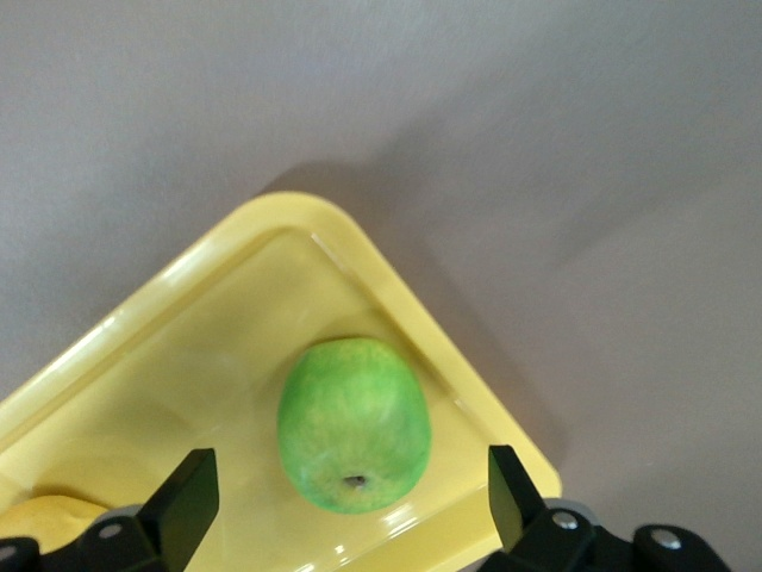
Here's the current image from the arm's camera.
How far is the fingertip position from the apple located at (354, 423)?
I'd put it at 0.035 m.

